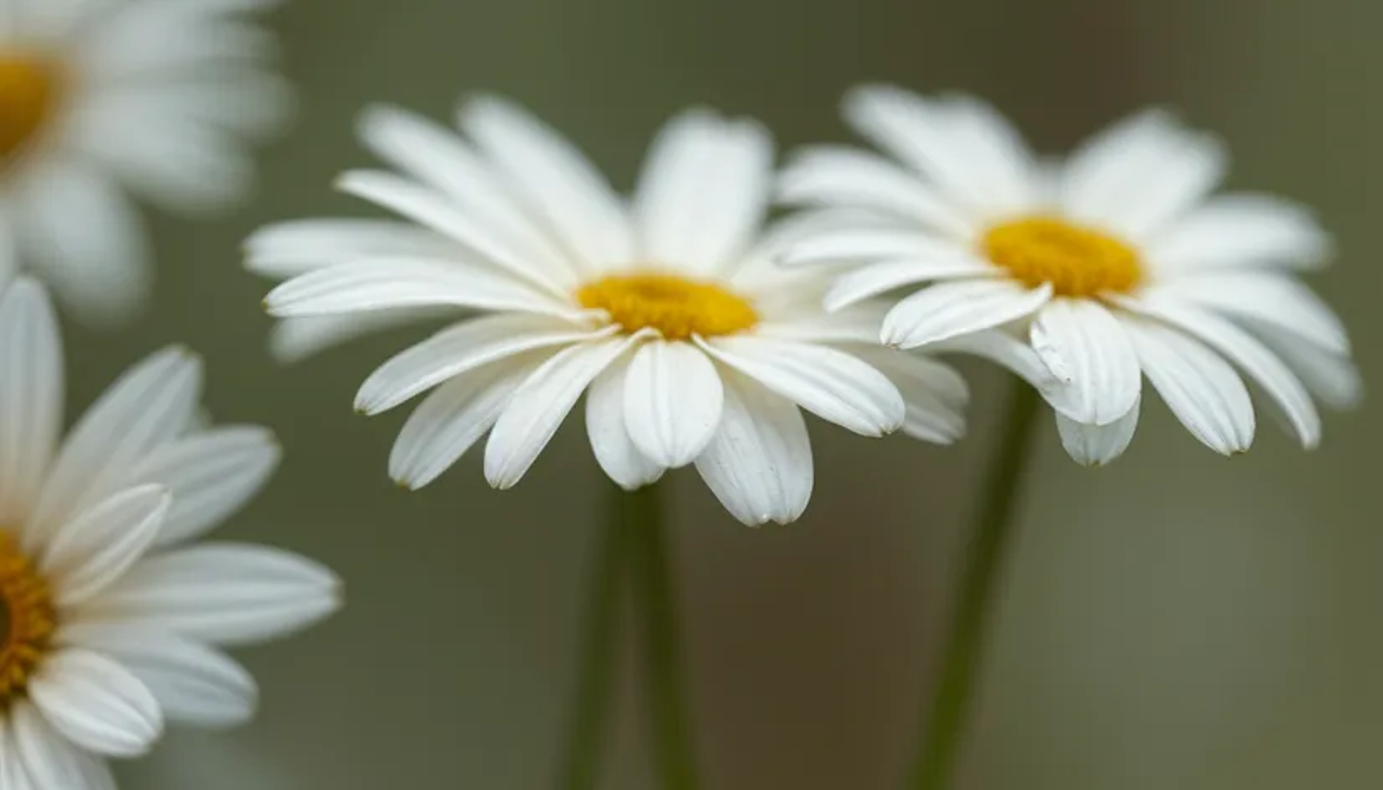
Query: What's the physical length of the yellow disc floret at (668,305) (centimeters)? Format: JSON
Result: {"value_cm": 1.3}
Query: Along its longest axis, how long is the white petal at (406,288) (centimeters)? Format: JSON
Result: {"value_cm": 2.0}
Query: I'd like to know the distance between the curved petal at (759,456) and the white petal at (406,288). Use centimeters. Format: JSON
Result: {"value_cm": 2.6}
